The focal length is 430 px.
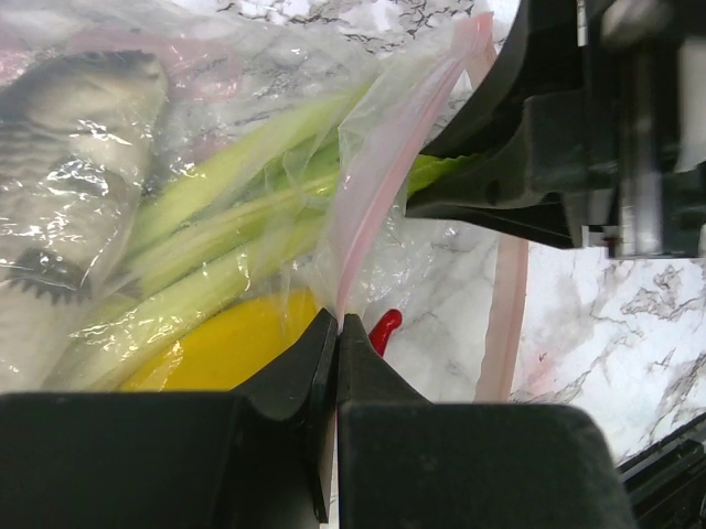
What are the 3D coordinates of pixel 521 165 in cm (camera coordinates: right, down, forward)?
(4.4, -2.8, 11.4)

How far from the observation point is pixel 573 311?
289mm

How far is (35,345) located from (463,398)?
21.6 cm

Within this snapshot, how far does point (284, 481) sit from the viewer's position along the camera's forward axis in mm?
56

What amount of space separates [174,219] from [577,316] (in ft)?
0.842

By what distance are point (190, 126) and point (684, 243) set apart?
0.596 feet

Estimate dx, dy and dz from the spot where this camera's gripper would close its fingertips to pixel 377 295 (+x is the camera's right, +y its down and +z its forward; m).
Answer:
(0.018, -0.005, 0.079)

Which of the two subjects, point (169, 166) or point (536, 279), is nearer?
point (169, 166)

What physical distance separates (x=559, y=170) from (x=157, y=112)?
6.42 inches

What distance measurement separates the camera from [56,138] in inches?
7.01

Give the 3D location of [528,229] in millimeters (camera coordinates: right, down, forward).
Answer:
(73, -17, 181)

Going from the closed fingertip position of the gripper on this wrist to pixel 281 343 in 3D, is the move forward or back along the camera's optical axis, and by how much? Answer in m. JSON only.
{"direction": "forward", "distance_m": 0.053}

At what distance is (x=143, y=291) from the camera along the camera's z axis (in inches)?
7.35

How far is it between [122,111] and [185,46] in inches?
1.54

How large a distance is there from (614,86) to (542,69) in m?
0.027

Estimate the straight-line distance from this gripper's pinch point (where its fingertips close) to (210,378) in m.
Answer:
0.079

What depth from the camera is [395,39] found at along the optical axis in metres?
0.225

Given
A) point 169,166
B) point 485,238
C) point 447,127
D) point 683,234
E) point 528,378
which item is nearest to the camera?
point 683,234

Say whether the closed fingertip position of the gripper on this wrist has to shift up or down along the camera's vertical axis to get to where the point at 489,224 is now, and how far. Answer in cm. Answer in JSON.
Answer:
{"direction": "up", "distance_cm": 3.9}

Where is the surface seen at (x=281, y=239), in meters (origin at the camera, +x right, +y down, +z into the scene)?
(-0.035, -0.014, 0.205)

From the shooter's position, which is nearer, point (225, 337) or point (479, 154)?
point (479, 154)

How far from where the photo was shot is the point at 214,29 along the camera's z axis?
0.190m

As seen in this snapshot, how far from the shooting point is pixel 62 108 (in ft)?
0.578

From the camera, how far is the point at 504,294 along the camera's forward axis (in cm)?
26.3

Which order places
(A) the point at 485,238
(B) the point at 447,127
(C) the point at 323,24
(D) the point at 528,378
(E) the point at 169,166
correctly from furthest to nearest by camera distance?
(D) the point at 528,378
(A) the point at 485,238
(C) the point at 323,24
(E) the point at 169,166
(B) the point at 447,127

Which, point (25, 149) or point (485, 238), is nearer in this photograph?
point (25, 149)

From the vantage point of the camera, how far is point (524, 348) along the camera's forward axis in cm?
27.3
